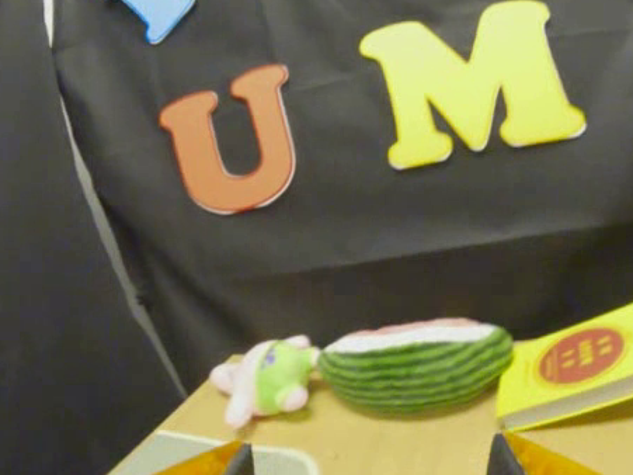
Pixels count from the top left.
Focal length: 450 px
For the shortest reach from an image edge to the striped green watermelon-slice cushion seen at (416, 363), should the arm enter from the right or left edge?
right
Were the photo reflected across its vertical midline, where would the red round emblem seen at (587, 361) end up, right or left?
left
